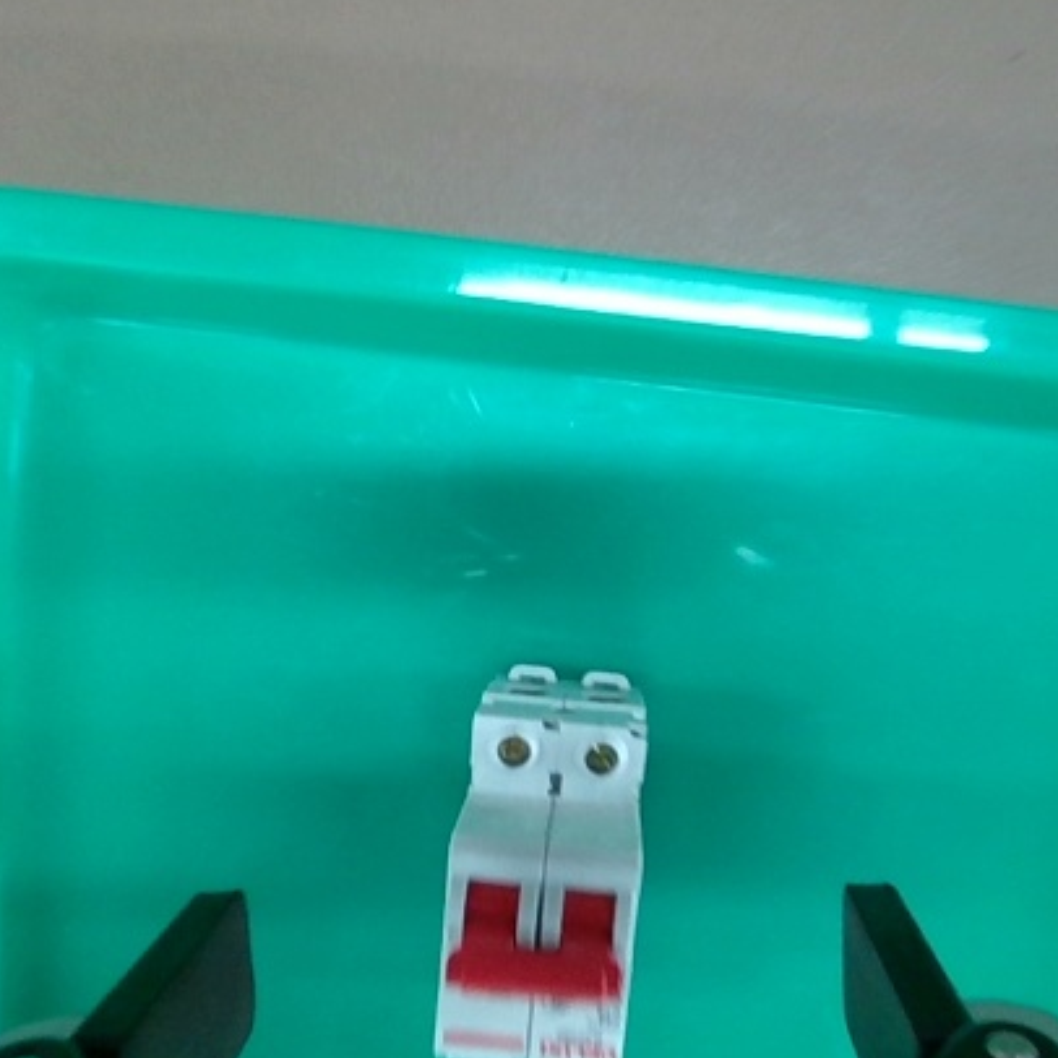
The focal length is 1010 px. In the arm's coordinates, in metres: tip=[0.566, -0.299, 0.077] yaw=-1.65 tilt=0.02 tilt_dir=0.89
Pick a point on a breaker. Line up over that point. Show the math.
Breaker: pixel (543, 910)
Spot straight below the gripper: (555, 846)
Gap right in the picture ≈ -0.003 m
Gap up in the picture ≈ -0.011 m
Picture right, in the arm's axes = (cos(yaw), sin(yaw)) = (cos(-1.65), sin(-1.65)) = (-0.079, -0.997)
Picture up, in the arm's axes = (-sin(yaw), cos(yaw)) = (0.997, -0.079)
Move = gap right × picture right + gap up × picture up = -0.003 × (-0.079, -0.997) + (-0.011) × (0.997, -0.079) = (-0.011, 0.004) m
Goal = tip + move = (0.566, -0.299) + (-0.011, 0.004) = (0.555, -0.295) m
Length of the move = √((-0.011)² + 0.004²) = 0.012 m
Lined up to begin with (within 0.02 m)? 0.012 < 0.02, so yes
